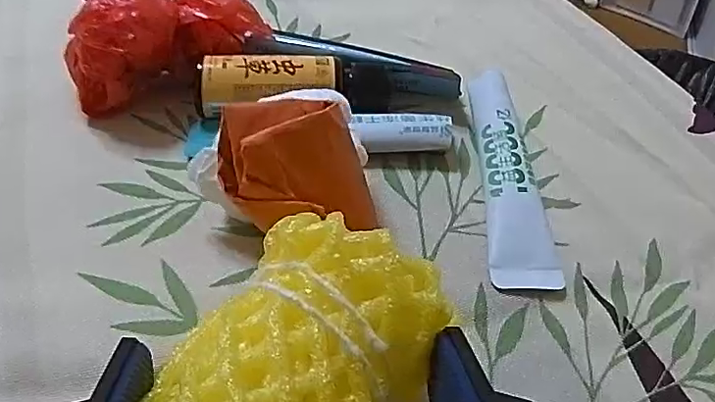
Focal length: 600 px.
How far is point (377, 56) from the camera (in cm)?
22.6
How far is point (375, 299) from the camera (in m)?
0.11
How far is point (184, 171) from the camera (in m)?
0.21
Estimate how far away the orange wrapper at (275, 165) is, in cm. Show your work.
True size: about 3.7 cm
Endpoints: (218, 165), (361, 165)
Size in the image = 361 - 218 = 143 px
Depth = focal length * true size / size in the image = 600 * 3.7 / 143 = 15.5 cm
